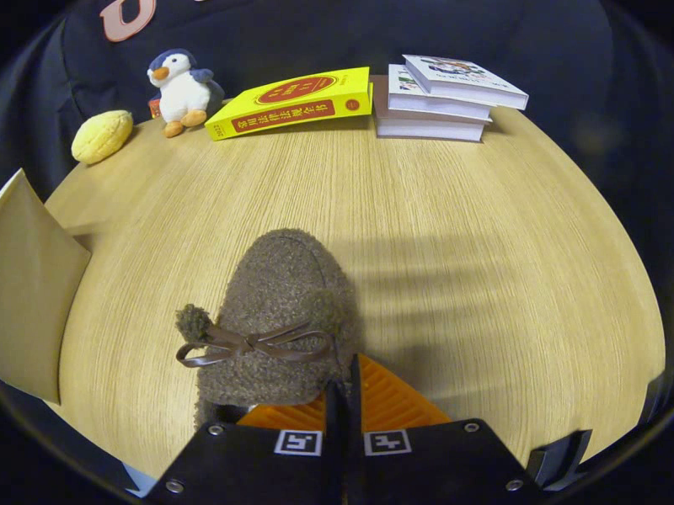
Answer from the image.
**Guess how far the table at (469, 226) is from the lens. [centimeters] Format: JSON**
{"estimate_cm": 23.8}

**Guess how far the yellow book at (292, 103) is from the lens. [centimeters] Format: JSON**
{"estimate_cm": 32.7}

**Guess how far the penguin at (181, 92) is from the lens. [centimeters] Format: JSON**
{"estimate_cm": 38.4}

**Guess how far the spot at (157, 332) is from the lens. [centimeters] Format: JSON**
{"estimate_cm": 19.5}

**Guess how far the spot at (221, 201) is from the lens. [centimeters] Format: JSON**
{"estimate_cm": 29.2}

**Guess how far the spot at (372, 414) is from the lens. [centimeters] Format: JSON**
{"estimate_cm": 8.8}

